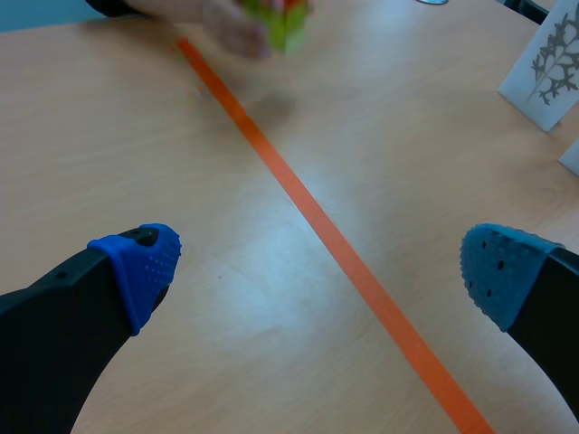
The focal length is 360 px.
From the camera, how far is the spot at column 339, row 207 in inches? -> 13 inches
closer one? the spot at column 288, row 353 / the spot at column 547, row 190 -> The spot at column 288, row 353
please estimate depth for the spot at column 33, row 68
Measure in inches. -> 16 inches
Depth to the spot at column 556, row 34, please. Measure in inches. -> 16 inches
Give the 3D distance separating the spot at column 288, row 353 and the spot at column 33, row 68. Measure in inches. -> 17 inches
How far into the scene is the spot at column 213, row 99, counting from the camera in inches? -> 16 inches
